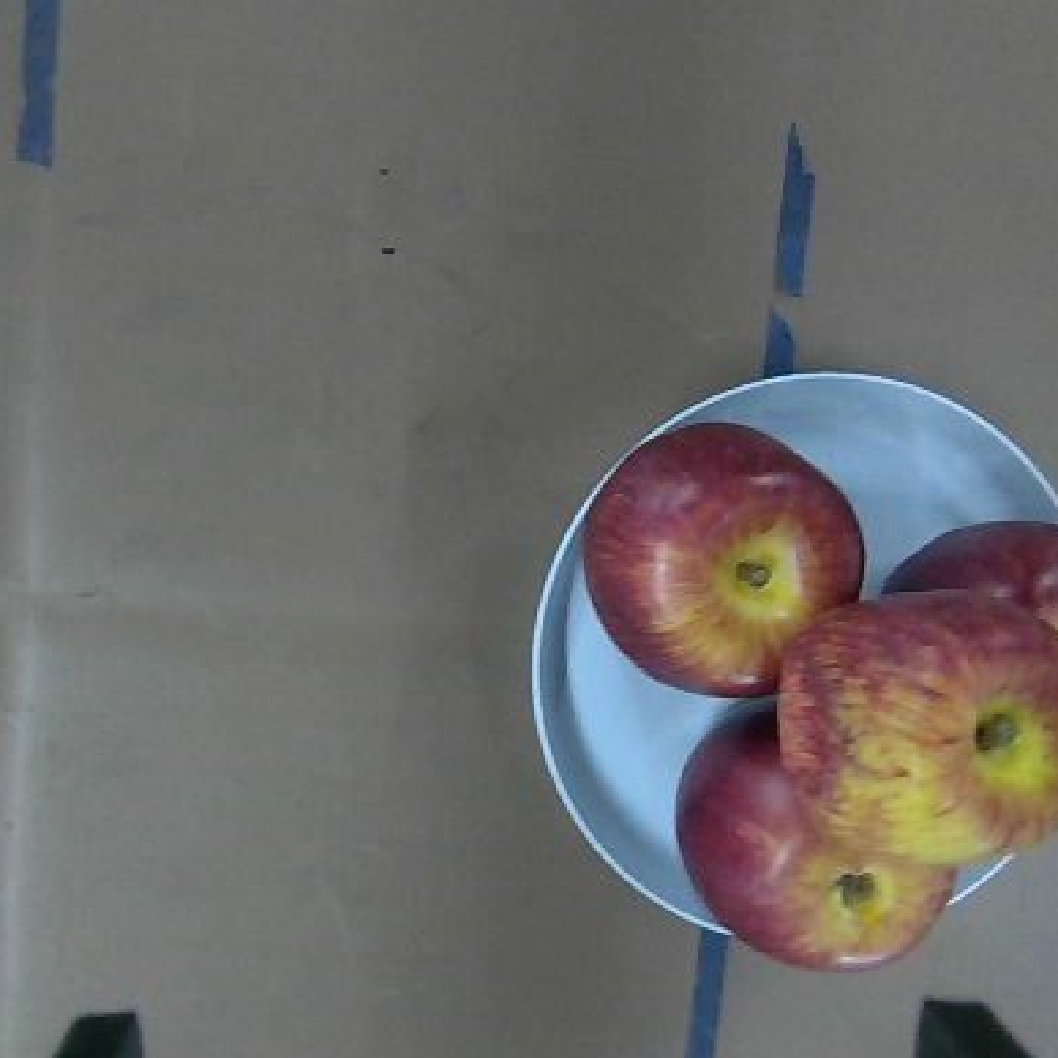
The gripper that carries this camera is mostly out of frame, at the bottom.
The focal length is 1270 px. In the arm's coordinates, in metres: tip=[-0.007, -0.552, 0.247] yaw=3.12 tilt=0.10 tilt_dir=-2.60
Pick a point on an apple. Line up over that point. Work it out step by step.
Apple: pixel (723, 541)
Going straight down, the gripper lands at: (406, 725)
Gap right in the picture ≈ 0.082 m
Gap up in the picture ≈ 0.060 m
Picture right, in the arm's axes = (cos(yaw), sin(yaw)) = (cos(3.12), sin(3.12)) = (-1.000, 0.022)
Picture up, in the arm's axes = (-sin(yaw), cos(yaw)) = (-0.022, -1.000)
Move = gap right · picture right + gap up · picture up = 0.082 · (-1.000, 0.022) + 0.060 · (-0.022, -1.000) = (-0.083, -0.058) m
New position = tip + move = (-0.007, -0.552) + (-0.083, -0.058) = (-0.090, -0.610) m
Length of the move = √((-0.083)² + (-0.058)²) = 0.101 m
Already lined up (within 0.02 m)? 0.101 ≥ 0.02, so no
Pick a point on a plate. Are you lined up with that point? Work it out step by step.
Plate: pixel (923, 464)
Going straight down, the gripper lands at: (406, 725)
Gap right in the picture ≈ 0.166 m
Gap up in the picture ≈ 0.082 m
Picture right, in the arm's axes = (cos(yaw), sin(yaw)) = (cos(3.12), sin(3.12)) = (-1.000, 0.022)
Picture up, in the arm's axes = (-sin(yaw), cos(yaw)) = (-0.022, -1.000)
Move = gap right · picture right + gap up · picture up = 0.166 · (-1.000, 0.022) + 0.082 · (-0.022, -1.000) = (-0.168, -0.078) m
New position = tip + move = (-0.007, -0.552) + (-0.168, -0.078) = (-0.175, -0.630) m
Length of the move = √((-0.168)² + (-0.078)²) = 0.185 m
Lined up (within 0.02 m)? 0.185 ≥ 0.02, so no
